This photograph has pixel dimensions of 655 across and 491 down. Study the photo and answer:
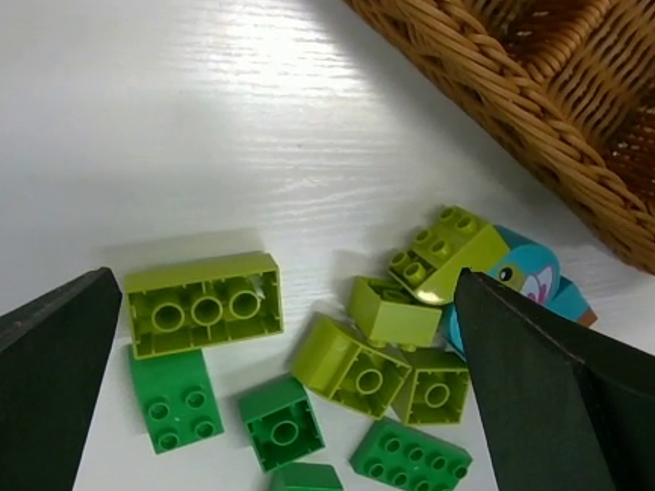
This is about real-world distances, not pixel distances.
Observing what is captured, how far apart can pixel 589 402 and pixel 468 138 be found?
21.7cm

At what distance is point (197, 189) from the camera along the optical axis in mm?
254

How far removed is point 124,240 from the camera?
0.825ft

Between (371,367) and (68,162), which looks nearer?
(68,162)

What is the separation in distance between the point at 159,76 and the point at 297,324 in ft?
0.429

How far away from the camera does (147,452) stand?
286mm

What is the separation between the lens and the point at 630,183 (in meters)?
0.277

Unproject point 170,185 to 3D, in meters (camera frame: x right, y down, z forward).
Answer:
(-0.067, -0.026, 0.250)

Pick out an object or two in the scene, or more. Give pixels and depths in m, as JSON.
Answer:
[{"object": "lime brick", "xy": [203, 304], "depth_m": 0.259}]

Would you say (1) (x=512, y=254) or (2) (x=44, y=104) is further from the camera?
(1) (x=512, y=254)

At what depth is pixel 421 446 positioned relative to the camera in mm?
324

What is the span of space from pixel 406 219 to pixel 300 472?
0.139m

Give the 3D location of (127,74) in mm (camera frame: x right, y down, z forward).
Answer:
(-80, -68, 231)

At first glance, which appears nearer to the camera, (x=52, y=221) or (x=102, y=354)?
(x=102, y=354)

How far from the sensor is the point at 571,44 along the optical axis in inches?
8.51

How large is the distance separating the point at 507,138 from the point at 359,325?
11.1 centimetres

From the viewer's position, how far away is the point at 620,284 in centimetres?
34.2

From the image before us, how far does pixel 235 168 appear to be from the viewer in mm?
256
